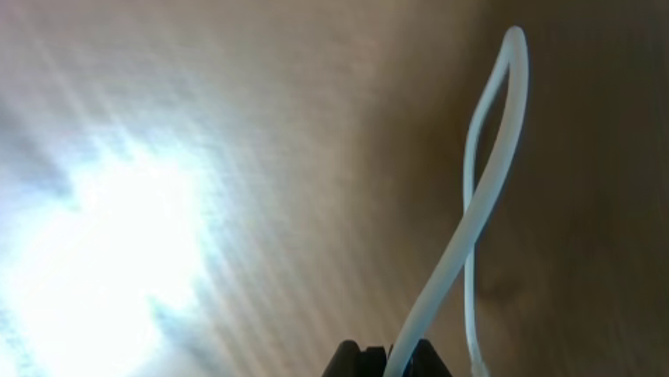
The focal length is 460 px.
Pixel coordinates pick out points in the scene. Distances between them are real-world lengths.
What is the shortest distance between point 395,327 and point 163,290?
0.08m

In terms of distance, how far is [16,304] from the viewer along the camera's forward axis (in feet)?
0.51

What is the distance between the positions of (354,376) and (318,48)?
99 mm

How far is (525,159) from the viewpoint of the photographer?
150 mm

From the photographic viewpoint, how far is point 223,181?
0.15 m

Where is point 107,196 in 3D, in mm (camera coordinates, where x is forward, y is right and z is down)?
(148, -70, 3)

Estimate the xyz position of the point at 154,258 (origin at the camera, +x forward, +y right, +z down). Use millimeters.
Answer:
(153, -58, 23)

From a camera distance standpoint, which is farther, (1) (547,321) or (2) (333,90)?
(1) (547,321)

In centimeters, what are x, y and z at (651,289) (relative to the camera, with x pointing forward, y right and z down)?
(16.4, 12.4, 3.9)

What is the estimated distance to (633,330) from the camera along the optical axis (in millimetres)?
168

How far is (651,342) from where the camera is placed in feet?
0.56

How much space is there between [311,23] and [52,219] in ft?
0.33

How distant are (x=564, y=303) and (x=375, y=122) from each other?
0.329 feet

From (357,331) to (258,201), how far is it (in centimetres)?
5.9

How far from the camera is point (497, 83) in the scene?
14.4 cm

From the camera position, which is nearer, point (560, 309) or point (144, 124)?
point (144, 124)

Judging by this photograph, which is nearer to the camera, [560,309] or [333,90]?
[333,90]

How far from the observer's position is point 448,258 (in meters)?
0.15

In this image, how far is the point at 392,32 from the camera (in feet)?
0.46

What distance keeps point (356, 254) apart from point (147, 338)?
0.250ft

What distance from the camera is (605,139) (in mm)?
149
